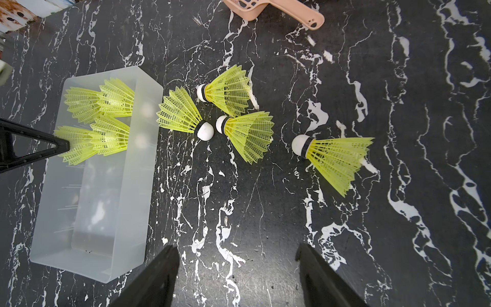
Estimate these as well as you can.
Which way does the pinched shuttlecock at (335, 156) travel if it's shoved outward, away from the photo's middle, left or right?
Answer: right
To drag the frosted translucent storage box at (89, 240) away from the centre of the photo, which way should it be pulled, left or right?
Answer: left
